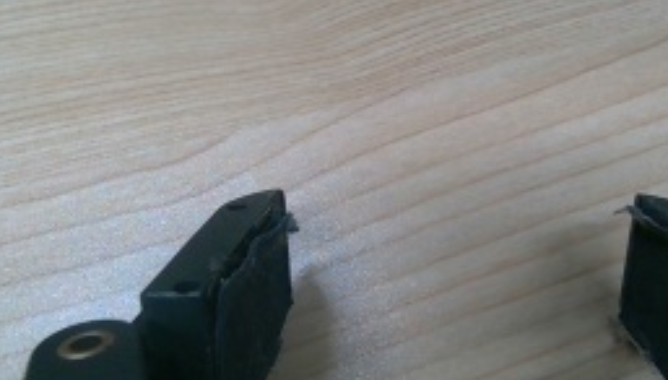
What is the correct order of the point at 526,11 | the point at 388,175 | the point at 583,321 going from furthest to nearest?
the point at 526,11
the point at 388,175
the point at 583,321

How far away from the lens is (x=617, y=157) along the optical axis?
118mm

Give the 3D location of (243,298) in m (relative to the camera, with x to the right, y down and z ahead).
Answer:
(-0.012, 0.014, 0.076)

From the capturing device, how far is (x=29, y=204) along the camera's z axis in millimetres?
127

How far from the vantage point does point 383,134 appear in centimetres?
12.7

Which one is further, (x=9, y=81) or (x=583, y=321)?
(x=9, y=81)

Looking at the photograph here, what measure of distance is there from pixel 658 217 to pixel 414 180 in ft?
0.17

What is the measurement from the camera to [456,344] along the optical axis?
0.10 metres

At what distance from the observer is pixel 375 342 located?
0.339 ft

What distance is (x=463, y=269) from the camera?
4.28 inches

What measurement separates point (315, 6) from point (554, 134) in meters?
0.07

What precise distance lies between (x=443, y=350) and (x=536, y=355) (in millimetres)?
17

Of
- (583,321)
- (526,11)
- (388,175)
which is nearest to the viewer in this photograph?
(583,321)

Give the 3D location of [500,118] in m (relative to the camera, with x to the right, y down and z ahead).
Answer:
(0.038, -0.016, 0.126)

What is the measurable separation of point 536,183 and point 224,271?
7.3cm

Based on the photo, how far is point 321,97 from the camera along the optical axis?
134 mm

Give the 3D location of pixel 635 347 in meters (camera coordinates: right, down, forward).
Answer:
(0.055, 0.029, 0.096)

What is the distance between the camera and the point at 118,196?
0.12 meters

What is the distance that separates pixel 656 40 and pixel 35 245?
0.15 metres

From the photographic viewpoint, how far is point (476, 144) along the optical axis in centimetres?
12.3

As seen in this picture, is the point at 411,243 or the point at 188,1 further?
the point at 188,1

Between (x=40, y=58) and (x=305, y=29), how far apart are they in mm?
65

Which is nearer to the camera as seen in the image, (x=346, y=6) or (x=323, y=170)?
(x=323, y=170)
